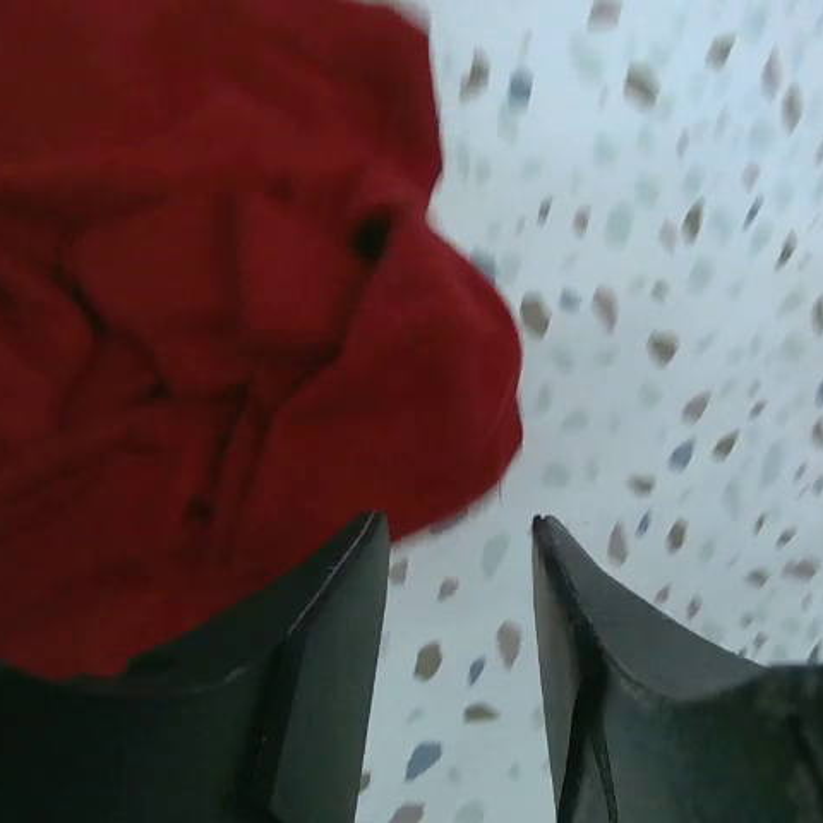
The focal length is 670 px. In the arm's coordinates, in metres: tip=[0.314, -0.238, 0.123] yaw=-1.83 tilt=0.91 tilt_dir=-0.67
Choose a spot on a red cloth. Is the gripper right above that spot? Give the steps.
Red cloth: pixel (184, 381)
Where the gripper would land: (362, 486)
Gap right in the picture ≈ -0.050 m
Gap up in the picture ≈ 0.033 m
Picture right, in the arm's axes = (cos(yaw), sin(yaw)) = (cos(-1.83), sin(-1.83)) = (-0.256, -0.967)
Picture up, in the arm's axes = (-sin(yaw), cos(yaw)) = (0.967, -0.256)
Move = gap right × picture right + gap up × picture up = -0.050 × (-0.256, -0.967) + 0.033 × (0.967, -0.256) = (0.045, 0.040) m
Target = tip + move = (0.314, -0.238) + (0.045, 0.040) = (0.359, -0.198) m
Distance to move = √(0.045² + 0.040²) = 0.060 m
Lined up (within 0.02 m)? 0.060 ≥ 0.02, so no
